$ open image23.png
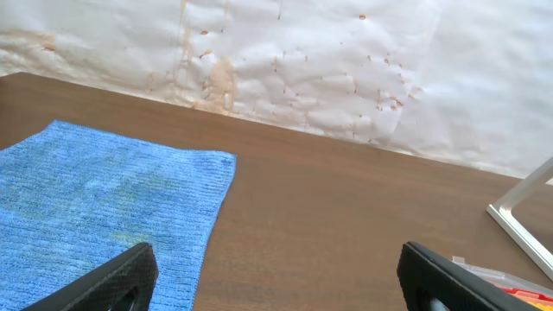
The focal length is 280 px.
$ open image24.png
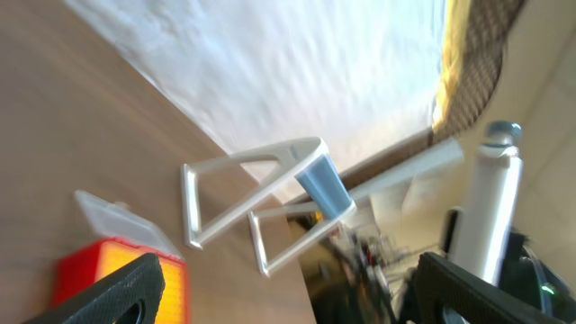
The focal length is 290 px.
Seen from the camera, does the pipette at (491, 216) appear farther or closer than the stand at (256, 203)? Closer.
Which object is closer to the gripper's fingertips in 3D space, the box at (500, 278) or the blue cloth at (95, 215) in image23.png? The blue cloth.
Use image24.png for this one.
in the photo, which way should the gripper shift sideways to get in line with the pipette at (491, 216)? Right.
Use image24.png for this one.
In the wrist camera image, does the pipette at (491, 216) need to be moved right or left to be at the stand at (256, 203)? Left.
